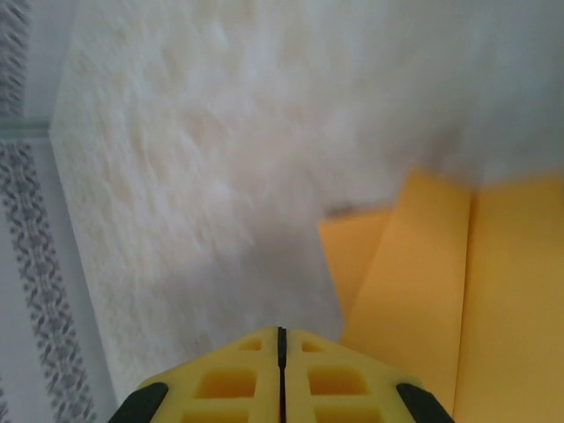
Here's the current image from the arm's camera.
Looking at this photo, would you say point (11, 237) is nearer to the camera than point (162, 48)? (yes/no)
no
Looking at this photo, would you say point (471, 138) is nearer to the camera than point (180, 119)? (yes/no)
yes
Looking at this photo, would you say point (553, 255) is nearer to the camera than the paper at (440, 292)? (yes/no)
yes
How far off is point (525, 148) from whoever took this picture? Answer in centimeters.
10.6
